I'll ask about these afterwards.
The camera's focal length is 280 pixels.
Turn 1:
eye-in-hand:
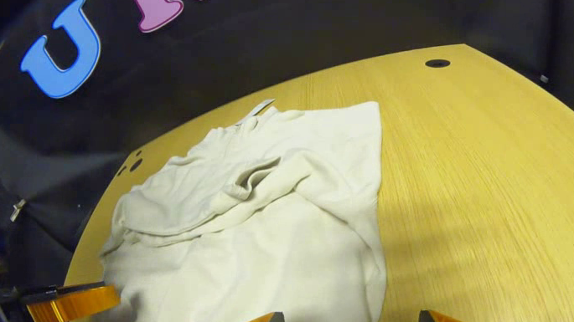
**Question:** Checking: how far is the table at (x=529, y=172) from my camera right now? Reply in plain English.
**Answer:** The table at (x=529, y=172) lies at roughly 20.9 centimetres from the camera.

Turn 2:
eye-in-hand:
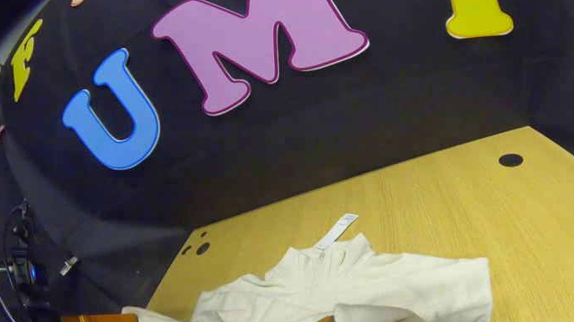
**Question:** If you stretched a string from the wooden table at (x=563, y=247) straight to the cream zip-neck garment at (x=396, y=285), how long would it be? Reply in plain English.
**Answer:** Straight-line distance, the wooden table at (x=563, y=247) to the cream zip-neck garment at (x=396, y=285): 27.9 centimetres.

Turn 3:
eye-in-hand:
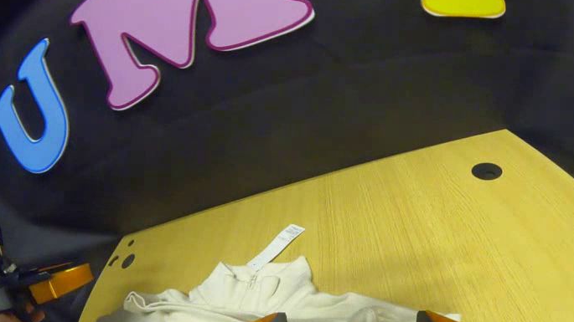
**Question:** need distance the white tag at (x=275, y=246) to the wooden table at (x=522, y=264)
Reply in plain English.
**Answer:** The estimated distance from the wooden table at (x=522, y=264) to the white tag at (x=275, y=246) is 38.5 centimetres.

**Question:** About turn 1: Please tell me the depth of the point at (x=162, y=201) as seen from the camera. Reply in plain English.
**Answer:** From the lens, the point at (x=162, y=201) is about 47.8 centimetres away.

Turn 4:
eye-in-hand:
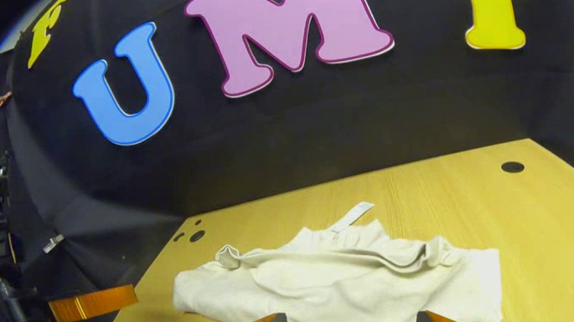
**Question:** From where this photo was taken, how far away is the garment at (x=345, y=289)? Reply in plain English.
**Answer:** From where the picture was taken, the garment at (x=345, y=289) is about 35.0 centimetres away.

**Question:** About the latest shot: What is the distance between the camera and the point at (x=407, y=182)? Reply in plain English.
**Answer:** The distance between the lens and the point at (x=407, y=182) is 59.8 centimetres.

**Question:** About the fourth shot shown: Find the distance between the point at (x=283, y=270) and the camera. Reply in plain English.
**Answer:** Along the camera's viewing axis, the point at (x=283, y=270) is 45.2 centimetres out.

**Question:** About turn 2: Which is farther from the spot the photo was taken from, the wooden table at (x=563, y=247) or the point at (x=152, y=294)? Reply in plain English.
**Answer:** Checking the wooden table at (x=563, y=247) against the point at (x=152, y=294), the farther from the camera turns out to be the point at (x=152, y=294).

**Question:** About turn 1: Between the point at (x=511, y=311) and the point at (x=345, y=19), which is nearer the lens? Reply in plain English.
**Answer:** In the depth comparison of the point at (x=345, y=19) and the point at (x=511, y=311), the closer one is the point at (x=511, y=311).

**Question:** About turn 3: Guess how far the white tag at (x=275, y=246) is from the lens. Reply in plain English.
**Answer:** Along the camera's viewing axis, the white tag at (x=275, y=246) is 44.0 centimetres out.

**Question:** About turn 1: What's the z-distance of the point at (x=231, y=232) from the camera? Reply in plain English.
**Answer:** Measured from the camera, the point at (x=231, y=232) is 32.7 centimetres away.

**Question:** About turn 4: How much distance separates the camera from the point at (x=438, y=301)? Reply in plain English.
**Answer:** Along the camera's viewing axis, the point at (x=438, y=301) is 25.2 centimetres out.

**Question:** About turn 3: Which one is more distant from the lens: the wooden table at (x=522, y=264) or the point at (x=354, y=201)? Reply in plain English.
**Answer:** Out of the wooden table at (x=522, y=264) and the point at (x=354, y=201), the one further from the camera is the point at (x=354, y=201).

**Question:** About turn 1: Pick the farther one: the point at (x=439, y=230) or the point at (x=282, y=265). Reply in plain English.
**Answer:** Between the point at (x=439, y=230) and the point at (x=282, y=265), the one lying at greater depth is the point at (x=282, y=265).

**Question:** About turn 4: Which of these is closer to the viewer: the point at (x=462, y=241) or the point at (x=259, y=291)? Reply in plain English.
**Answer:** In the depth comparison of the point at (x=462, y=241) and the point at (x=259, y=291), the closer one is the point at (x=462, y=241).

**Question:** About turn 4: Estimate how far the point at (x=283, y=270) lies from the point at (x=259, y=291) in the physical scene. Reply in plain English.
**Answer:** As the crow flies, the point at (x=259, y=291) to the point at (x=283, y=270) is 6.3 centimetres.

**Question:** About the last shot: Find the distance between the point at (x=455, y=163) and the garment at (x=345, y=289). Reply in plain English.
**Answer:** A string stretched from the point at (x=455, y=163) to the garment at (x=345, y=289) would measure 47.4 centimetres.

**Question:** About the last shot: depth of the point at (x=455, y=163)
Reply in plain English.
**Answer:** Measured from the camera, the point at (x=455, y=163) is 58.9 centimetres away.

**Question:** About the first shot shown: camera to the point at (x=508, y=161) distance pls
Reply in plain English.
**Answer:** Measured from the camera, the point at (x=508, y=161) is 23.5 centimetres away.

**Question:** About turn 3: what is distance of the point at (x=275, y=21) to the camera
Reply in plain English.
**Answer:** The point at (x=275, y=21) appears at a camera distance of 30.3 centimetres.

